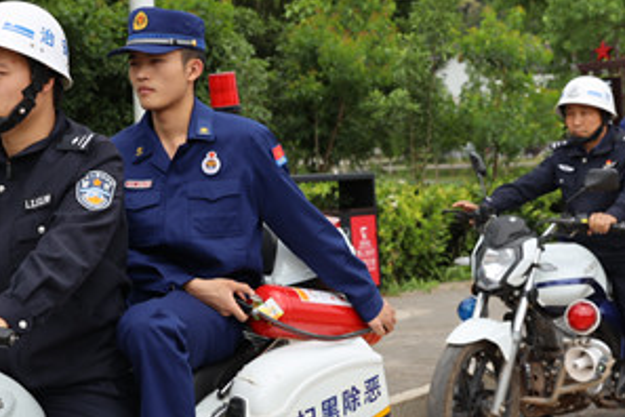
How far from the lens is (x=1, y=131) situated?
10.6 feet

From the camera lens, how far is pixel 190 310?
3.53 m

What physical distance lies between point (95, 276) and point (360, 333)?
1.00m

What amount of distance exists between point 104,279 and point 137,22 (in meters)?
0.90

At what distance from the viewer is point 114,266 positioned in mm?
3360

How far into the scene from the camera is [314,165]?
17.4 metres

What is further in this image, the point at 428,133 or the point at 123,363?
the point at 428,133

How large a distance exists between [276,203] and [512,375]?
7.80ft

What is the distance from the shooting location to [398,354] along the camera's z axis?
791cm

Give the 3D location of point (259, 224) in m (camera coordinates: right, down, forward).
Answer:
(-0.17, 0.05, 3.85)

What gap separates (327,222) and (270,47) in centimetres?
2900

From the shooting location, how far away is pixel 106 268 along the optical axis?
334 centimetres

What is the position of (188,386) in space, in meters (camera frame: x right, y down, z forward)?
(-0.34, 0.49, 3.30)

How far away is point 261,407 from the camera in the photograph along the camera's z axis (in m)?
3.54

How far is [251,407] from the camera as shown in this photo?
3.54 m

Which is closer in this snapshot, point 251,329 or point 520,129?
point 251,329

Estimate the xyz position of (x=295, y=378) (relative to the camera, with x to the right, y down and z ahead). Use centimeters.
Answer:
(-5, 51, 362)

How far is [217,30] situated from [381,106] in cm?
406

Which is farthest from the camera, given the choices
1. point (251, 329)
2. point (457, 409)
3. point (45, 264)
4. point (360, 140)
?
point (360, 140)

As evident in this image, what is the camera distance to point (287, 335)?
12.0ft

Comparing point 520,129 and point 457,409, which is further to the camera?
point 520,129

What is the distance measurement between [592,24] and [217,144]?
76.7ft

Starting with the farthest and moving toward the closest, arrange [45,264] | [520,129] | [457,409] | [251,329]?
[520,129], [457,409], [251,329], [45,264]
